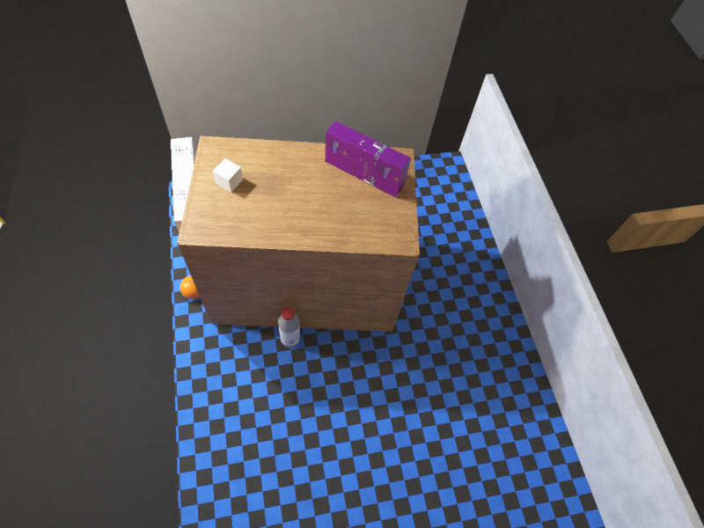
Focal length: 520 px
what's the real distance the box near column 366, row 158 to the block near column 228, row 175
No need to be exact. Say it as you would aloud.
=> twenty-nine centimetres
Need depth of the box near column 366, row 158 from the camera. No need to be exact. Say it as you would aloud.
=> one hundred ten centimetres
What distance separates the spot at pixel column 319, row 468 from the camera? No need to be exact. Say it as you would aloud.
=> one hundred twenty-four centimetres
